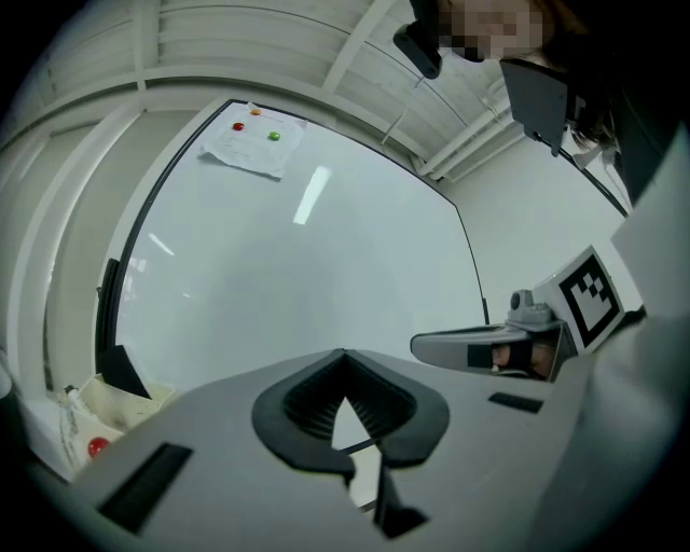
Q1. Check whether the distance from the camera to the spot at (309,212) is below 200 millimetres.
A. No
B. Yes
A1. A

Q2. i need the depth for the spot at (380,375)
A. 37 millimetres
B. 72 millimetres
A2. B

Q3. Roughly how far is the spot at (309,212) from the spot at (380,375) in the actual scene?
A. 556 millimetres
B. 323 millimetres
C. 1644 millimetres
D. 956 millimetres
A3. B

Q4. Is the spot at (228,179) less than 200 millimetres from the camera?
A. No
B. Yes
A4. A

